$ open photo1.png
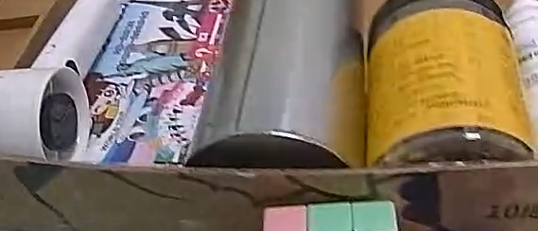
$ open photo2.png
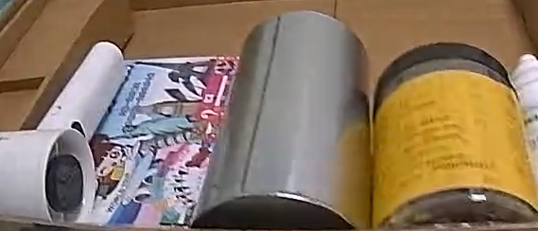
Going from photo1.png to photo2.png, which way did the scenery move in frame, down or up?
down
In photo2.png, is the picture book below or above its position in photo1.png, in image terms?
below
